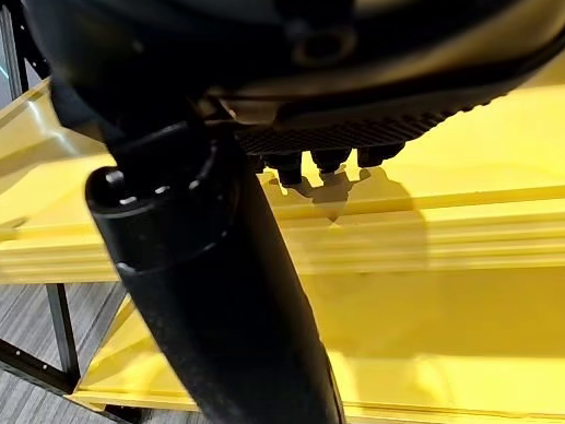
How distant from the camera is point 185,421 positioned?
2.193 ft

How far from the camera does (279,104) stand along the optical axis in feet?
0.20

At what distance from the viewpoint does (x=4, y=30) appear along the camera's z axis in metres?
0.58

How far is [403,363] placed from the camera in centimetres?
46.2

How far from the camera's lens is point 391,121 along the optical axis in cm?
7.1

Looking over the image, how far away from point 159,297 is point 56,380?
27.51 inches

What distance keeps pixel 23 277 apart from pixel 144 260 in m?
0.29

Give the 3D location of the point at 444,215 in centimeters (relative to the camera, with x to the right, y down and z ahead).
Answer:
(8.5, 0.2, 17.2)

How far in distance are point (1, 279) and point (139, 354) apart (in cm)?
38.8

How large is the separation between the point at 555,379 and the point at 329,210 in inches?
17.21

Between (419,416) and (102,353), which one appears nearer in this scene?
(419,416)

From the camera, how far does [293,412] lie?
89 millimetres

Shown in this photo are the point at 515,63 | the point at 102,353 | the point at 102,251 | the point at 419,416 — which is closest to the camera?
the point at 515,63

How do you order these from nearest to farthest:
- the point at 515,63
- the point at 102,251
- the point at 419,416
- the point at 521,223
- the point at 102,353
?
the point at 515,63, the point at 521,223, the point at 102,251, the point at 419,416, the point at 102,353

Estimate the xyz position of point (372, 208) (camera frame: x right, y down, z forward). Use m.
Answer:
(0.052, -0.002, 0.190)

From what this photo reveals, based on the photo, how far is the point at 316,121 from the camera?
6.7 centimetres

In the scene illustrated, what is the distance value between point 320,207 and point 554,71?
187mm

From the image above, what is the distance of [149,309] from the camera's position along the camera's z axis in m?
0.07

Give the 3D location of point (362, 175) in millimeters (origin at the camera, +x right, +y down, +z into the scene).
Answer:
(50, -23, 207)

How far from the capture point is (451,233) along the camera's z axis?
17.5 cm

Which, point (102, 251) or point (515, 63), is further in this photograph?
point (102, 251)

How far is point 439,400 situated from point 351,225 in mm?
375

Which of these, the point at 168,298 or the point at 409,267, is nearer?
the point at 168,298
